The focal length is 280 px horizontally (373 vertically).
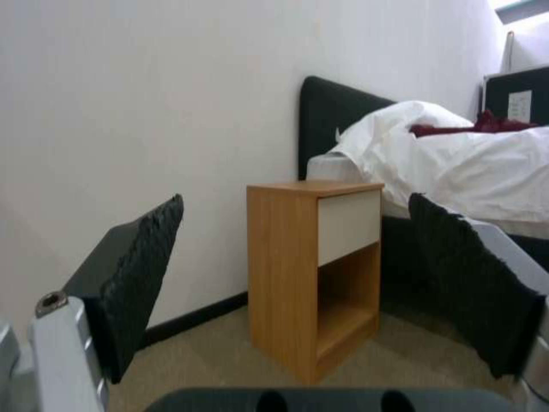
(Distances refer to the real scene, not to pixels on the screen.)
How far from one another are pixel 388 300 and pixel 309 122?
0.739 m

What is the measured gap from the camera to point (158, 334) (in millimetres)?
996

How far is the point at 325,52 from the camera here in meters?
1.510

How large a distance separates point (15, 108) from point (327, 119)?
4.038ft

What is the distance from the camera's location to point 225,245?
117.5 centimetres

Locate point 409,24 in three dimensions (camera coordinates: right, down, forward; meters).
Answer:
(1.020, -1.042, 2.115)

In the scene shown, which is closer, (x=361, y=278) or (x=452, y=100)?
(x=361, y=278)

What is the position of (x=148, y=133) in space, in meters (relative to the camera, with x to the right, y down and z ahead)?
(-0.434, -0.187, 0.942)

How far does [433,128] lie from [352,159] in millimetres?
356

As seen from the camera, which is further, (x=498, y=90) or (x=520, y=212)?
(x=498, y=90)

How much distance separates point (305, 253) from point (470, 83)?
3490 millimetres

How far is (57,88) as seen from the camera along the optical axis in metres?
0.772

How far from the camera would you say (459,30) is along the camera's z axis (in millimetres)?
2846

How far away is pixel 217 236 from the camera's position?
1.144m

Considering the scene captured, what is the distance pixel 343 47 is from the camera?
160.7 centimetres

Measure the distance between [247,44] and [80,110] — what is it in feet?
2.168

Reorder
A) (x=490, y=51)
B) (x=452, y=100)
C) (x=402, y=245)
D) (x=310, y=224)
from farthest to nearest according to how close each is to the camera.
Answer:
(x=490, y=51)
(x=452, y=100)
(x=402, y=245)
(x=310, y=224)

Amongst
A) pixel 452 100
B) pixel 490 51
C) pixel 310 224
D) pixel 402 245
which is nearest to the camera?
pixel 310 224

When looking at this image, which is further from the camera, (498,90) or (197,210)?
(498,90)

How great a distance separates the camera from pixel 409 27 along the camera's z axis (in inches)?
83.40

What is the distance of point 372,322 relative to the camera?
103.2 cm

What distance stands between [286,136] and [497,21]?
13.829 ft

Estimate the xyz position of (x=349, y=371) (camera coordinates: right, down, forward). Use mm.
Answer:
(228, 387, 867)
